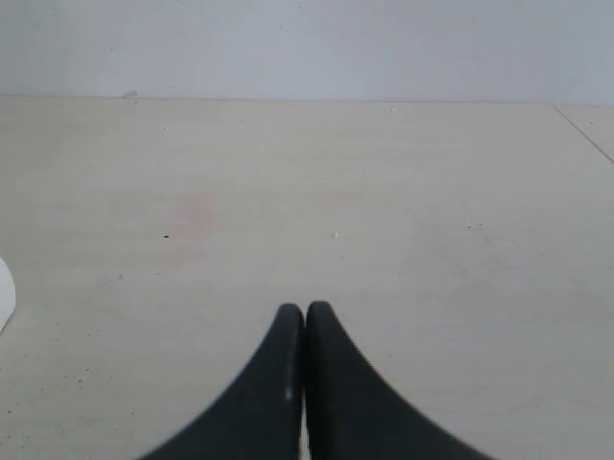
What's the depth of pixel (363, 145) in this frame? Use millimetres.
The depth is 560 millimetres.

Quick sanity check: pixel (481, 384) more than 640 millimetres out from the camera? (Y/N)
N

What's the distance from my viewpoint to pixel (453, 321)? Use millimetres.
336 millimetres.

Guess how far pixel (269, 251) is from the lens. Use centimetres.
Approximately 39.4 centimetres.

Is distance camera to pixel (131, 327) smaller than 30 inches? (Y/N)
Y

